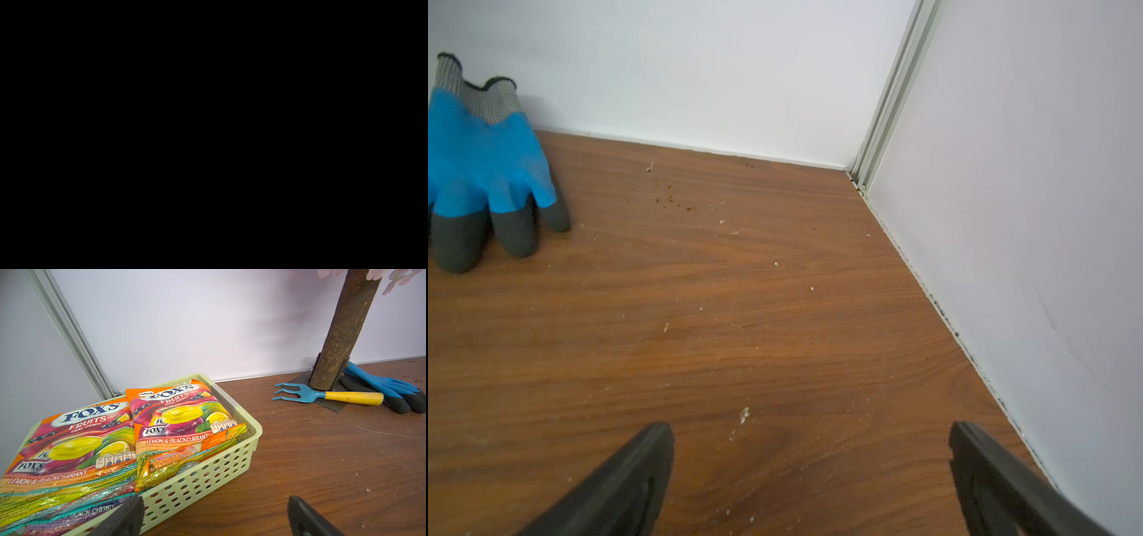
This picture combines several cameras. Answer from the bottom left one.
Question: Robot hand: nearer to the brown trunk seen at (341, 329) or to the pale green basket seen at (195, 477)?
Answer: pale green basket

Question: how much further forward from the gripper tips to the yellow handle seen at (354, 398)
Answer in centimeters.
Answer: 24.7

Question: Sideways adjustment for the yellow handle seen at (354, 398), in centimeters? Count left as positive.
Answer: -31.7

